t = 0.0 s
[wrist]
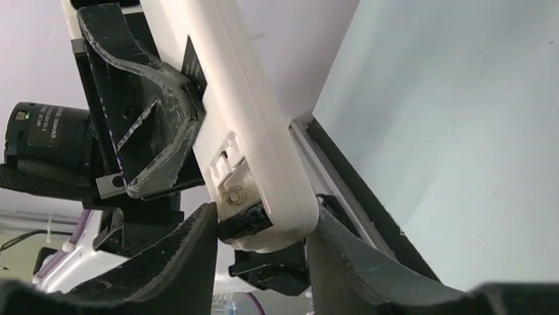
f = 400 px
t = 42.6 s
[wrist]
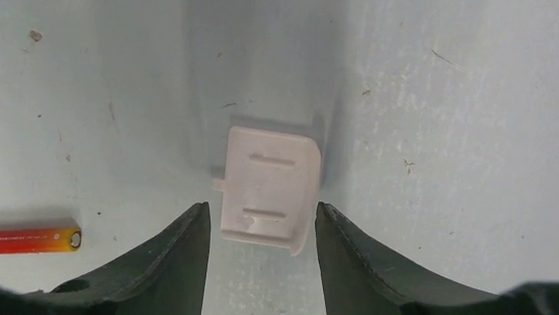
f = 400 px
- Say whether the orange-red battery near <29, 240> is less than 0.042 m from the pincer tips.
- no
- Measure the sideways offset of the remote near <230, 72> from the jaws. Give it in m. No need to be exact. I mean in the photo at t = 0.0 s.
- Just about 0.01 m left.
